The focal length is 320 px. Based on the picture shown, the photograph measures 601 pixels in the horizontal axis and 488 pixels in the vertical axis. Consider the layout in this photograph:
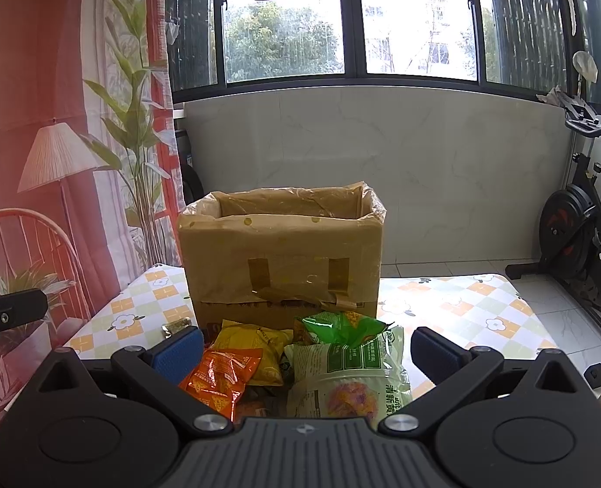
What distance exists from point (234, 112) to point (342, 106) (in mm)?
545

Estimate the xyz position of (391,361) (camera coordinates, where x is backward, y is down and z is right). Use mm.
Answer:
(-337, 132, 101)

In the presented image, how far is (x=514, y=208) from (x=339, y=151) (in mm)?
1072

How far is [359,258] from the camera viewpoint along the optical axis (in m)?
0.43

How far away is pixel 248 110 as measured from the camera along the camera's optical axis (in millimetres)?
1539

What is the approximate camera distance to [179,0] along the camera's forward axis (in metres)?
1.46

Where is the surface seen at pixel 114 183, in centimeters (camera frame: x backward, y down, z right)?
(-71.5, -15.3, -47.0)

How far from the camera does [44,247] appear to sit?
1.668ft

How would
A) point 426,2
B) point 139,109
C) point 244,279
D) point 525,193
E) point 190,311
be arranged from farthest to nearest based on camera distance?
point 525,193, point 426,2, point 139,109, point 190,311, point 244,279

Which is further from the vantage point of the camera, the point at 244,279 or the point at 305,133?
the point at 305,133

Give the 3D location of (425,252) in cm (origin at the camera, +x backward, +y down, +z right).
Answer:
(-176.7, 4.6, 71.3)

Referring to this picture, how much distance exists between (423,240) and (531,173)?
781 mm

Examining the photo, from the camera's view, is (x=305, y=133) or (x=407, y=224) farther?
(x=407, y=224)

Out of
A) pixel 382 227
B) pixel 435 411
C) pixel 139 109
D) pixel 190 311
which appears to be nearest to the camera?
pixel 435 411

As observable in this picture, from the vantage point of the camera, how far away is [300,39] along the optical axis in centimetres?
150.6

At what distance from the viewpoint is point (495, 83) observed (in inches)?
56.42

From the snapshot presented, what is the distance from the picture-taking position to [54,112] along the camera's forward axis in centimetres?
49.2

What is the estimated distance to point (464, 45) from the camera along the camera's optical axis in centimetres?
140.8

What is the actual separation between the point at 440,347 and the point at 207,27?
2001 mm

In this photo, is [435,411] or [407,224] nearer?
[435,411]

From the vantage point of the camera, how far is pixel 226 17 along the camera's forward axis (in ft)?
4.79

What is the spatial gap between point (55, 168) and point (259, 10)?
1.48 meters

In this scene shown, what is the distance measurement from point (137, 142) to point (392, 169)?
1.23 m
